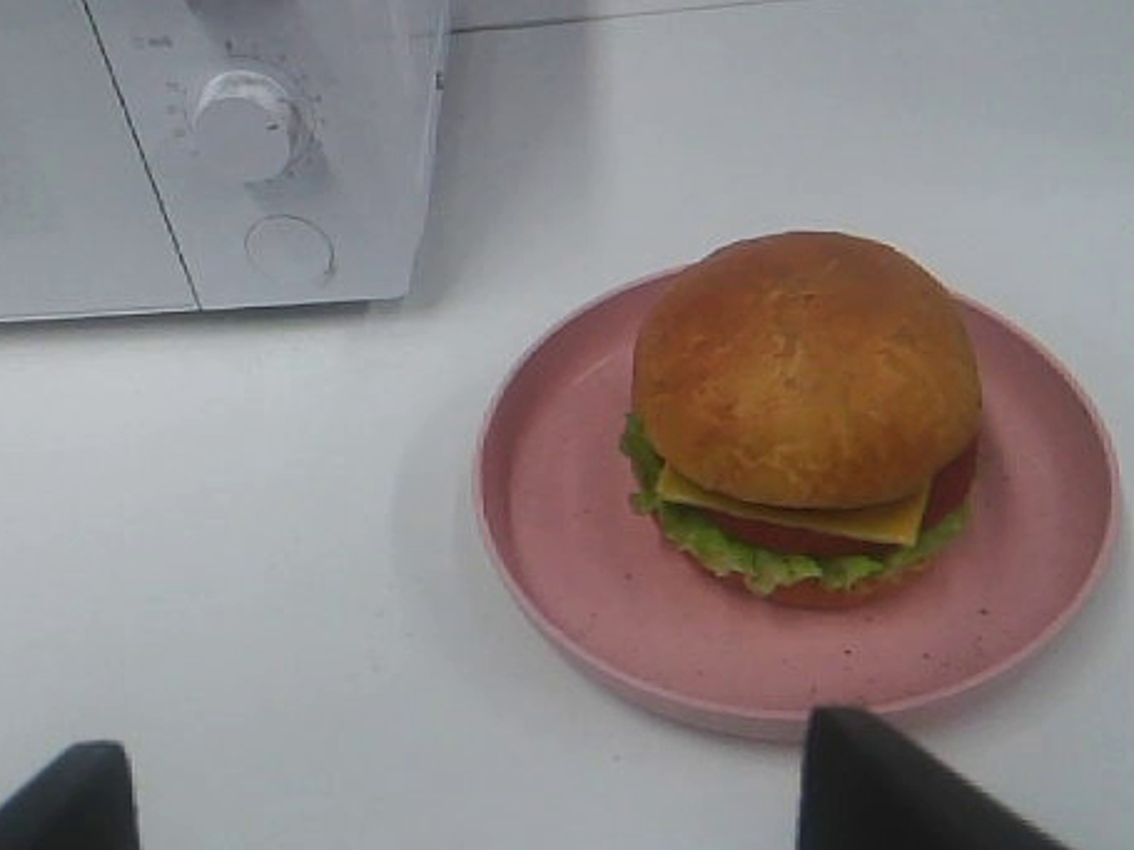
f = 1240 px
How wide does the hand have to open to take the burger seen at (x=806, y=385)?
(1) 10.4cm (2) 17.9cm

1

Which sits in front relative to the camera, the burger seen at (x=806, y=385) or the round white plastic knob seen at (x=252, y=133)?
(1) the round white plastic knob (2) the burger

2

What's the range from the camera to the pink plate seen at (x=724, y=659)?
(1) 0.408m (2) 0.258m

1

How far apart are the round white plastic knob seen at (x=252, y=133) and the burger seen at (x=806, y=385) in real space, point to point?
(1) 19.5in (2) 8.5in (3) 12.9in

2

